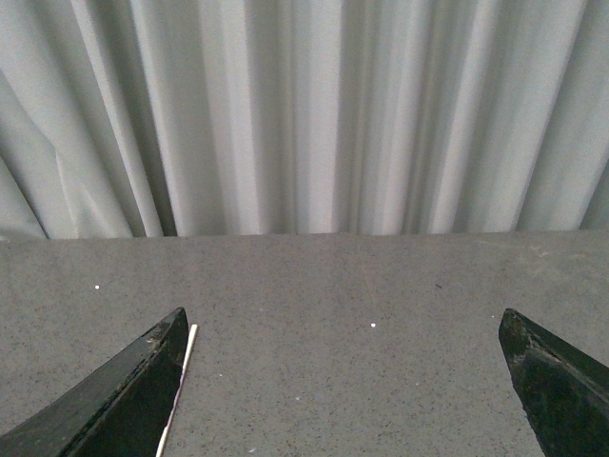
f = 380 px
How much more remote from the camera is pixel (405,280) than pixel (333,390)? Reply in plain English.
The camera's distance to pixel (405,280) is greater than its distance to pixel (333,390) by 16.9 cm.
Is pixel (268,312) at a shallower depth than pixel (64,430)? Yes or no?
no
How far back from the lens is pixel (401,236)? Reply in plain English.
Measured from the camera, pixel (401,236) is 69.9 cm away.
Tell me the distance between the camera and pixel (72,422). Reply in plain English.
The distance between the camera and pixel (72,422) comes out to 6.2 cm.
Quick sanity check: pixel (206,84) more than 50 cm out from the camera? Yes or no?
yes
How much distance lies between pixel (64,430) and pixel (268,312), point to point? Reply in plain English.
A string stretched from pixel (64,430) to pixel (268,312) would measure 46.7 cm.
